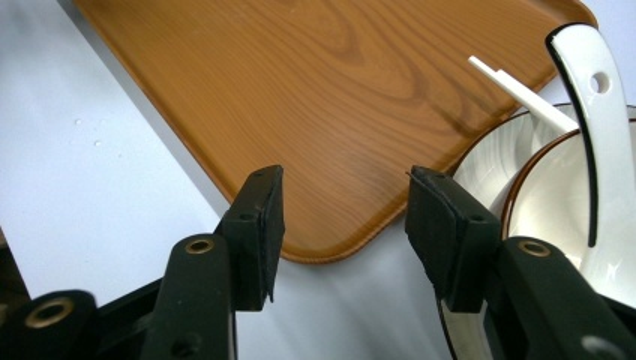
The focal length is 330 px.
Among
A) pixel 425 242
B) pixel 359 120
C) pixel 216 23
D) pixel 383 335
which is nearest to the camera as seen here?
pixel 425 242

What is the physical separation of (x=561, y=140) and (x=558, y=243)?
3.6 centimetres

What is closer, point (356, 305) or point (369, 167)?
point (356, 305)

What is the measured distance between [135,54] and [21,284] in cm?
14.6

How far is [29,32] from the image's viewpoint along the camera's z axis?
0.22 m

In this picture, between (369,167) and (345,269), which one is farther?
(369,167)

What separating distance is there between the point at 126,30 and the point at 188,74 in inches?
2.54

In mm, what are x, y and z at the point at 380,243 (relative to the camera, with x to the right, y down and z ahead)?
(31, 31, 159)

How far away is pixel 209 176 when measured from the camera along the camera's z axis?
162mm

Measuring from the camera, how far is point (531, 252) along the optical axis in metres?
0.07

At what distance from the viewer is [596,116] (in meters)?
0.10

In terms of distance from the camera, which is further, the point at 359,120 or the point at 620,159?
the point at 359,120

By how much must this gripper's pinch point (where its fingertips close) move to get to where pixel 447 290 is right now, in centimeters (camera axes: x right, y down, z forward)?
(2.2, 2.0, -3.5)

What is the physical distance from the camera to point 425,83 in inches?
7.93

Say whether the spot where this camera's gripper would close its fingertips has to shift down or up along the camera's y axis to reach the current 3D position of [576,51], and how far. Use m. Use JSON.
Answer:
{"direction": "up", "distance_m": 0.045}

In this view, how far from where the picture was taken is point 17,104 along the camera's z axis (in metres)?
0.20

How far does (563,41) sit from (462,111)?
0.311ft

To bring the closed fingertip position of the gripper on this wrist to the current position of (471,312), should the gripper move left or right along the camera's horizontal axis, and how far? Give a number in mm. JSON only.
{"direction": "right", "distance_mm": 28}

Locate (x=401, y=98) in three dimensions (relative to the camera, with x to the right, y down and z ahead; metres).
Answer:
(0.050, -0.049, 0.196)

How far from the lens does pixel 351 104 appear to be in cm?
19.4

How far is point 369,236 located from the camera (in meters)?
0.15

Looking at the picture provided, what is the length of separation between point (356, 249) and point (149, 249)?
0.10m

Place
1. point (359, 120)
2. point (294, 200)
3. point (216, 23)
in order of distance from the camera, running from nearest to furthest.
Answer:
point (294, 200) → point (359, 120) → point (216, 23)

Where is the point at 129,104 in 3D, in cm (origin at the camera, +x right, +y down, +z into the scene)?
(-11.4, -4.6, 19.7)

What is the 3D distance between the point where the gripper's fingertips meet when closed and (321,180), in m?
0.06

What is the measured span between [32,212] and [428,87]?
0.751ft

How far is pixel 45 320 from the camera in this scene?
0.175 ft
